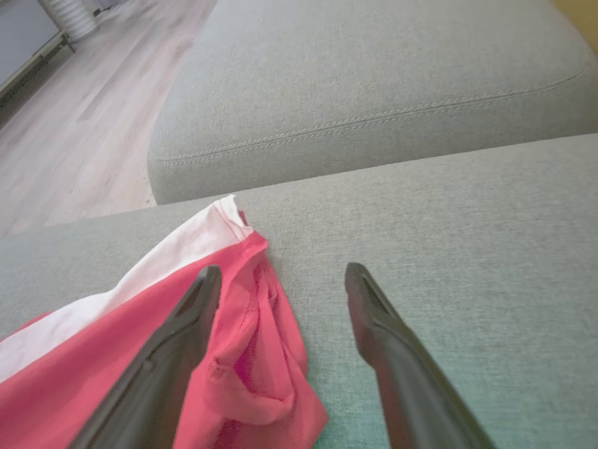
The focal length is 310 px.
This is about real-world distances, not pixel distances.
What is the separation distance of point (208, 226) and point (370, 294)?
0.136m

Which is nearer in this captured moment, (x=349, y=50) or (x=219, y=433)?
(x=219, y=433)

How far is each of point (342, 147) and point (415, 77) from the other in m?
0.100

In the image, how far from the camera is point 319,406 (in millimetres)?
130

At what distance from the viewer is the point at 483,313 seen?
14.5 centimetres

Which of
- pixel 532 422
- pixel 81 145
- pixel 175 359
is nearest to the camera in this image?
pixel 175 359

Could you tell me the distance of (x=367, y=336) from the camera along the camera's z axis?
0.081 m

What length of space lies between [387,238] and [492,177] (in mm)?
84

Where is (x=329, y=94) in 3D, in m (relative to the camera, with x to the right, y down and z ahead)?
(0.033, -0.143, 0.354)

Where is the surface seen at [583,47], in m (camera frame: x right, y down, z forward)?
(0.288, -0.180, 0.326)

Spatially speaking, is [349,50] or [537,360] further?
[349,50]

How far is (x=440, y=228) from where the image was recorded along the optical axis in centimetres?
18.4

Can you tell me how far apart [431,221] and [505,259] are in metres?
0.043

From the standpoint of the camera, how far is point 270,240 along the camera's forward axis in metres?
0.208

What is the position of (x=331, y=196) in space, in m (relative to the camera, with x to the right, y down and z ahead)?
(0.024, -0.020, 0.232)

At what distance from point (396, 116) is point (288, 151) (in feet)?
0.387

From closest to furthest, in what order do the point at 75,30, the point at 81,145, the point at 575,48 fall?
the point at 575,48 → the point at 81,145 → the point at 75,30

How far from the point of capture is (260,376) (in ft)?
0.466

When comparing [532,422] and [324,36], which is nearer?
[532,422]

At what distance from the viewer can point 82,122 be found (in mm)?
1428

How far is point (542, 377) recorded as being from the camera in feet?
0.405

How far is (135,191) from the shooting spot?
960 millimetres

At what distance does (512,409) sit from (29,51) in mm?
2928
